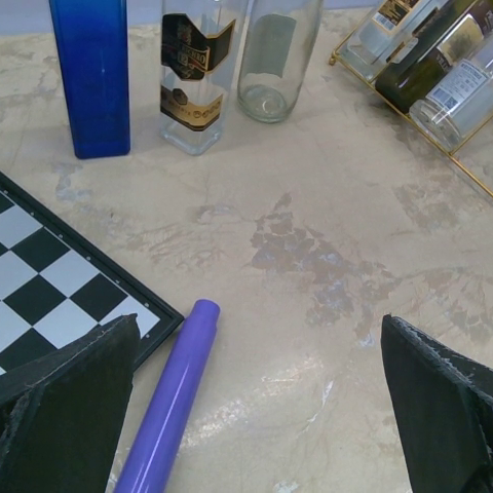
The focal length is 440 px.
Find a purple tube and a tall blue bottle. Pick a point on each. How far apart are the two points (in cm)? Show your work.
Purple tube: pixel (190, 354), depth ≈ 36.4 cm
Tall blue bottle: pixel (89, 25), depth ≈ 37.2 cm
Difference across the image ≈ 29.1 cm
Depth difference = 37.2 − 36.4 = 0.8 cm
Distance = √(difference across the image² + depth difference²) = √(29.1² + 0.8²) = 29.1 cm
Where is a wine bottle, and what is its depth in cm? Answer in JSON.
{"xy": [492, 72], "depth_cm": 56.7}
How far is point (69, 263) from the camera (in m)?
0.391
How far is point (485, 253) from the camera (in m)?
0.562
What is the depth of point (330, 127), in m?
0.623
